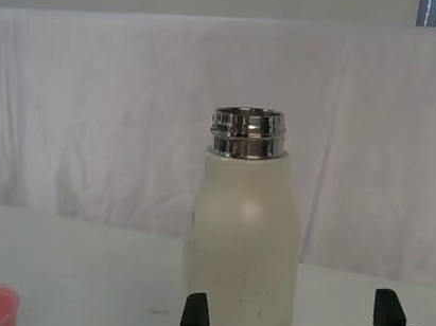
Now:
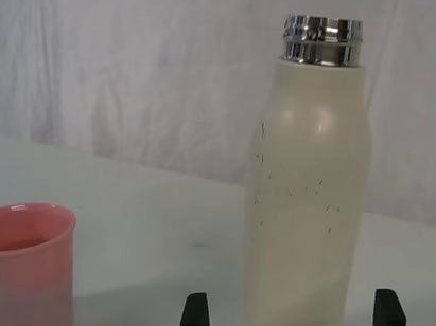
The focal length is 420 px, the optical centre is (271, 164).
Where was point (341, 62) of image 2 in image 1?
[265, 155]
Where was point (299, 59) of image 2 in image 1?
[226, 154]
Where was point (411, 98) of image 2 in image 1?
[364, 155]
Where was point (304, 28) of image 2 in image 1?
[229, 125]
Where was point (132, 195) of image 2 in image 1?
[91, 259]
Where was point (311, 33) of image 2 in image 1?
[235, 130]
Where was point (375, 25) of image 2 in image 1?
[327, 88]
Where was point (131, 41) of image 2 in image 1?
[94, 103]
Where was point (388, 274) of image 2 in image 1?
out of view
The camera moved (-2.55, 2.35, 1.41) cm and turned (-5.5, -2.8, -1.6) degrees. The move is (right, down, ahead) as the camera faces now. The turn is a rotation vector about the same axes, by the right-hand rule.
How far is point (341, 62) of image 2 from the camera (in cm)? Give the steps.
Same point in image 1: (265, 155)
Lens distortion: small
Without the rotation = (265, 155) rotated by (5.5, 2.8, 1.6) degrees = (286, 115)
Parallax in x = 286 - 341 = -55 px
Pixels from centre = 286 - 271 = 15 px
Depth = (focal length · move right - pixels from centre · move ahead) / parallax = (420 · (-2.55) - 15 · 1.41) / (-55) = (-1071 - 21.15) / (-55) = -1092.15 / (-55) = 19.9 cm
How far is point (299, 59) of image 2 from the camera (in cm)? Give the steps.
Same point in image 1: (226, 154)
Lens distortion: small
Without the rotation = (226, 154) rotated by (5.5, 2.8, 1.6) degrees = (247, 113)
Parallax in y = 113 - 59 = 54 px
Pixels from centre = 113 - 164 = -51 px
Depth = (focal length · move down - pixels from centre · move ahead) / parallax = (420 · 2.35 - (-51) · 1.41) / 54 = (987 - (-71.91)) / 54 = 1058.91 / 54 = 19.6 cm
